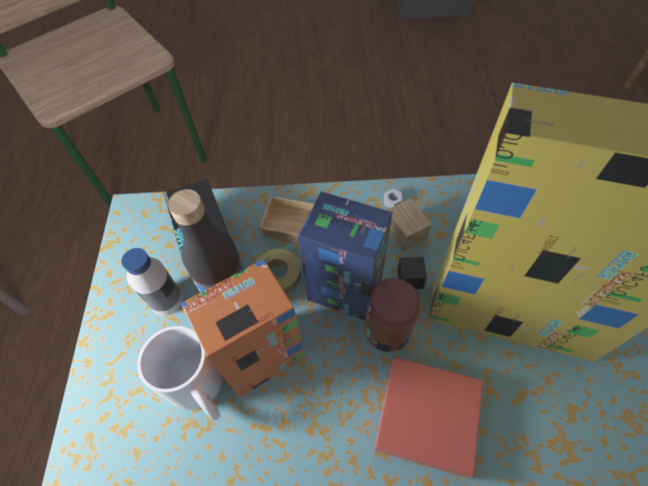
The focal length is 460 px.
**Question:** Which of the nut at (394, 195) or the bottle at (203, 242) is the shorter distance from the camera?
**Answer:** the bottle

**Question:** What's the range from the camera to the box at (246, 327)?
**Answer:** 0.437 metres

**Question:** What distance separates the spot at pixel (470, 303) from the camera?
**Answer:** 0.532 metres

